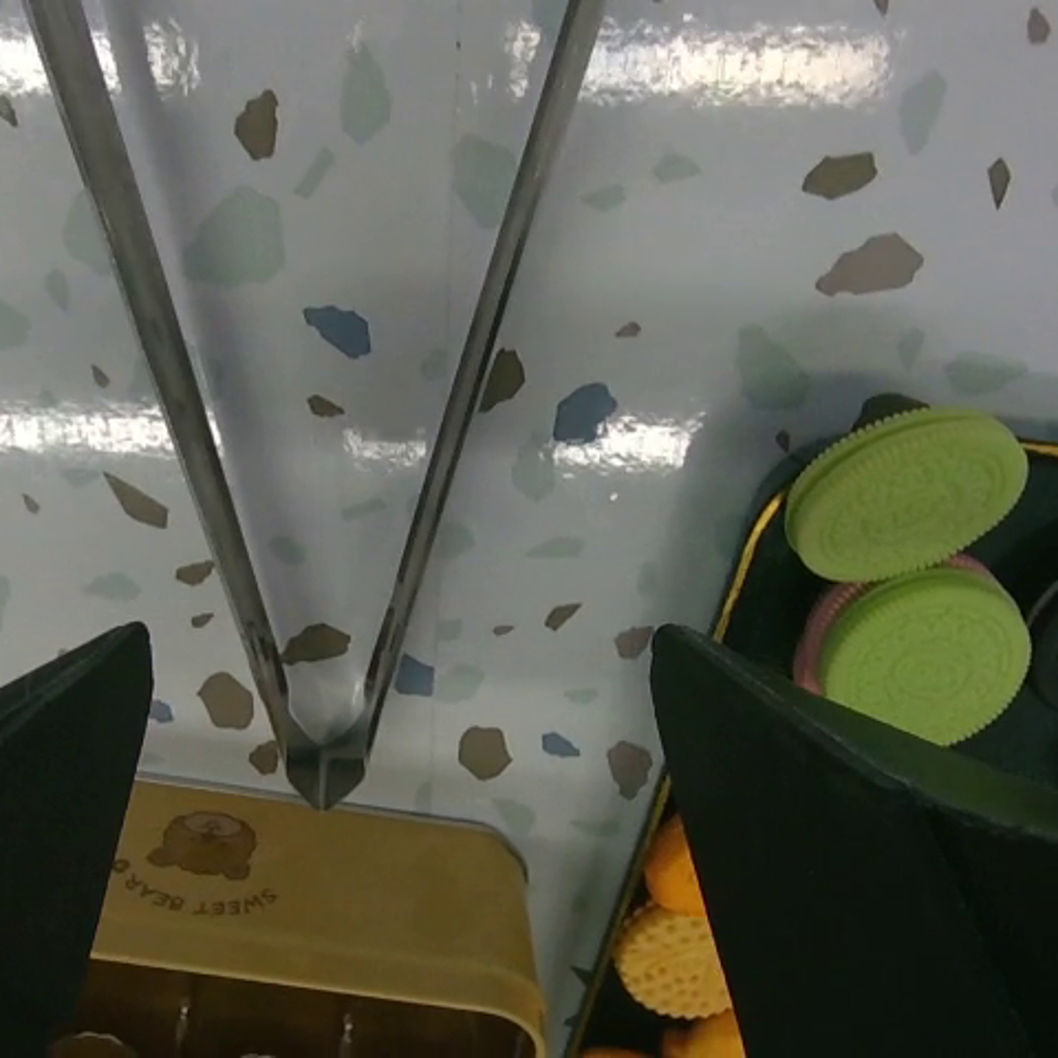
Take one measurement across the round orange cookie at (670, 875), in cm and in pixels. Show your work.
Physical size ≈ 2.3 cm
Opposite edges: (658, 829), (679, 910)
Size in the image = √((679 − 658)² + (910 − 829)²) = 84 px
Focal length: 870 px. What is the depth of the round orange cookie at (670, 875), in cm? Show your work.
Depth = focal length × physical size ÷ size in the image = 870 × 2.3 ÷ 84 = 23.8 cm
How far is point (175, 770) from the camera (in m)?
0.244
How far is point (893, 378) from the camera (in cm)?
18.9
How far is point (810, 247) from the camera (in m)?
0.177
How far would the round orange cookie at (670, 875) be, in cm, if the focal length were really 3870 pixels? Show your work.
Depth = focal length × physical size ÷ size in the image = 3870 × 2.3 ÷ 84 = 106.0 cm
